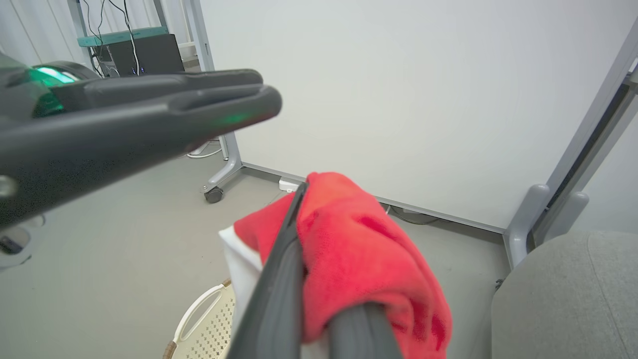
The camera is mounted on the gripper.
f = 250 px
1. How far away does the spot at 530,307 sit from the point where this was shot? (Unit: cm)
About 33 centimetres
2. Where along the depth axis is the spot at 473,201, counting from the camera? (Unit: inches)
About 26 inches
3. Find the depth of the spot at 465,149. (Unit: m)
About 0.59 metres
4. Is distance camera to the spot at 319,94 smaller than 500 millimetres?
No
